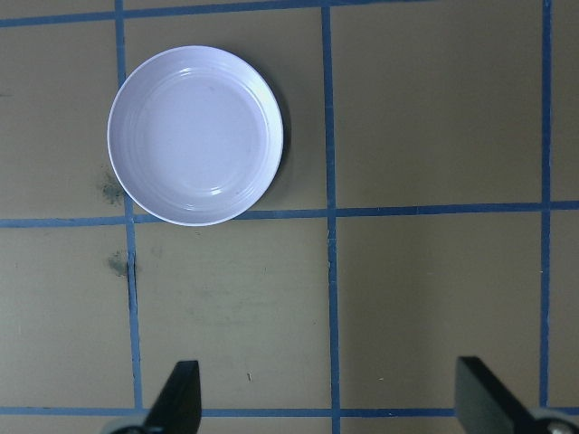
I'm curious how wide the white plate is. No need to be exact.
20cm.

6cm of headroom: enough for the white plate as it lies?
Yes.

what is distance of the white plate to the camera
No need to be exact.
49cm.

